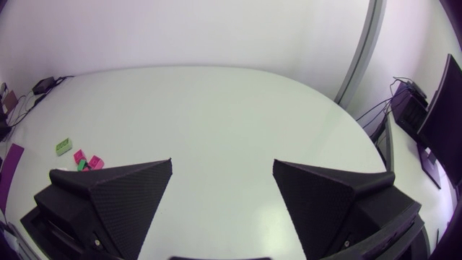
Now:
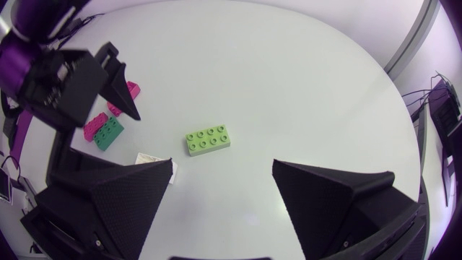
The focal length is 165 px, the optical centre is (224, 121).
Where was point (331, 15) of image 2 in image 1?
[276, 63]
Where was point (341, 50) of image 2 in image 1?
[283, 99]
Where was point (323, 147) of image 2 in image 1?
[261, 199]
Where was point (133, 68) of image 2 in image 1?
[98, 142]
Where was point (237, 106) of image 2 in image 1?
[179, 175]
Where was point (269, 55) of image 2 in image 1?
[209, 122]
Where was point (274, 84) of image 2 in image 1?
[212, 150]
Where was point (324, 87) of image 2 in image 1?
[262, 142]
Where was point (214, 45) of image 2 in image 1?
[162, 119]
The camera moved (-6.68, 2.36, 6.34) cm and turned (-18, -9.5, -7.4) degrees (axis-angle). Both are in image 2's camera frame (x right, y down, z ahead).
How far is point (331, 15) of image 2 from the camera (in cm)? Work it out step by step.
Match in image 1: (276, 63)
Lens distortion: too large to triangulate
Depth by eye: about 48.2 cm
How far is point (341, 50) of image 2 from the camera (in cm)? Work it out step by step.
Match in image 1: (283, 99)
Lens distortion: too large to triangulate
Depth by eye: about 40.2 cm
